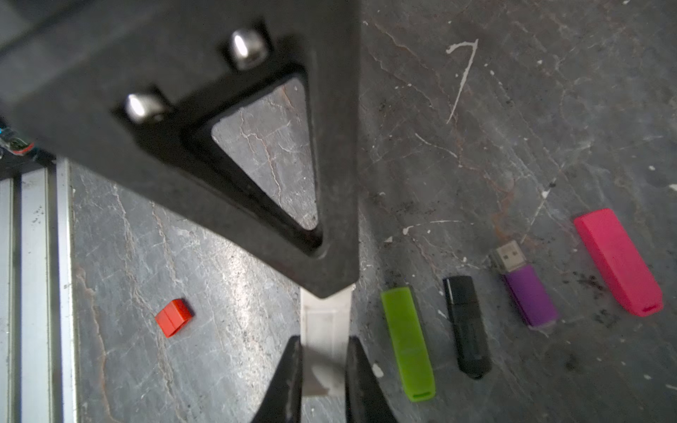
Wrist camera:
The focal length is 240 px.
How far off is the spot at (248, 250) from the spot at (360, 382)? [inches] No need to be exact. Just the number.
2
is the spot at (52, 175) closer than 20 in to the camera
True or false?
true
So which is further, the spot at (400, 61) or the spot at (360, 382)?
spot at (400, 61)
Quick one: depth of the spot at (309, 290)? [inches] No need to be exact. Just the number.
3
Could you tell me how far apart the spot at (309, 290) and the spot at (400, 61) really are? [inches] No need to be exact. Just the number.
7
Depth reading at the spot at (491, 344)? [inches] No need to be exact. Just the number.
6
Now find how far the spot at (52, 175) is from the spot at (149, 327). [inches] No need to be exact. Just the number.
6
